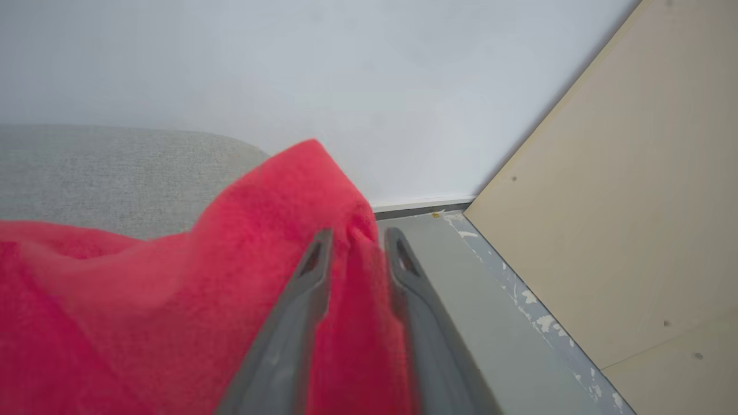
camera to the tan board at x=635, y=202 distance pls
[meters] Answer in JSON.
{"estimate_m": 0.523}

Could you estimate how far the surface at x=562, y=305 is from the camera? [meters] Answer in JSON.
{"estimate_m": 0.647}

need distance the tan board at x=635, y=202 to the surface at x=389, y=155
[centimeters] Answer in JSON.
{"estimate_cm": 48.3}

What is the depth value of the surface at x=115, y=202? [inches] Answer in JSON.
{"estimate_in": 7.6}

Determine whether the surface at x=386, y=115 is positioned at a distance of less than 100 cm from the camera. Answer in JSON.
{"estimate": true}

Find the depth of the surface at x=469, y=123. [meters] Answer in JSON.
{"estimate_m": 0.610}

